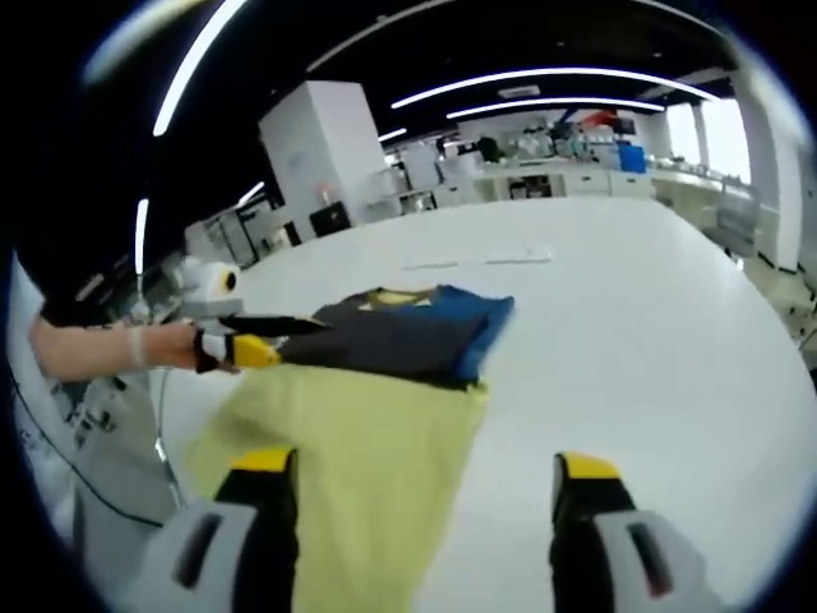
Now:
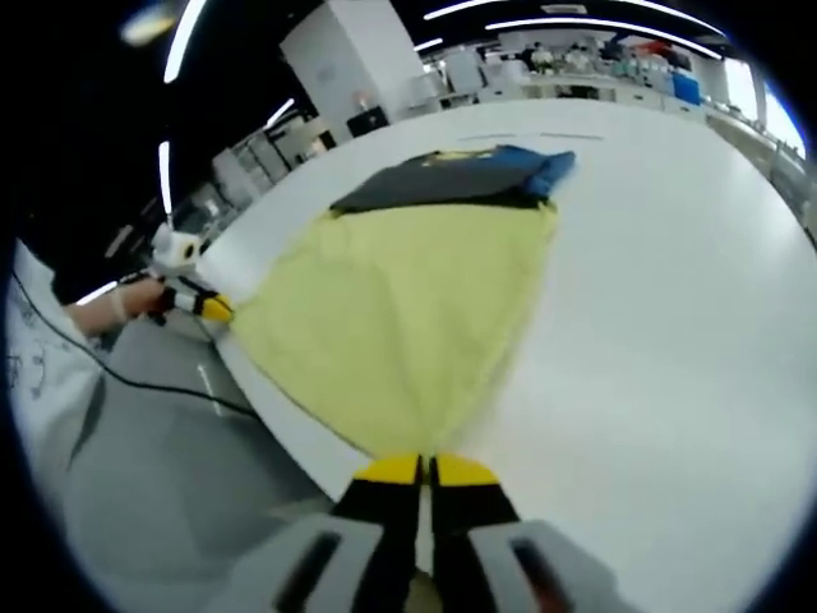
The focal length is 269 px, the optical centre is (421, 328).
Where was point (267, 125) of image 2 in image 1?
[238, 205]
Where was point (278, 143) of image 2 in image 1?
[247, 225]
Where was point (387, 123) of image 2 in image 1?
[347, 222]
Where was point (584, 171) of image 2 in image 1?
[523, 317]
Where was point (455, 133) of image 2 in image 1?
[403, 255]
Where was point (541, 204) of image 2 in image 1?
[471, 387]
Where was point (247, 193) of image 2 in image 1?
hidden
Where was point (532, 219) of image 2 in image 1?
[460, 405]
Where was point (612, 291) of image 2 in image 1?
[529, 489]
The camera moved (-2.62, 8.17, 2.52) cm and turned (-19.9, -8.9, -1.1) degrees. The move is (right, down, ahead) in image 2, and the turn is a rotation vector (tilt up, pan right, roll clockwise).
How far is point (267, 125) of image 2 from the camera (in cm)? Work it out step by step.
In image 1: (238, 205)
Lens distortion: too large to triangulate
Depth by eye ≈ 384.7 cm
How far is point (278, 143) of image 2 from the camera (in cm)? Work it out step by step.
In image 1: (247, 225)
Lens distortion: too large to triangulate
Depth by eye ≈ 425.8 cm
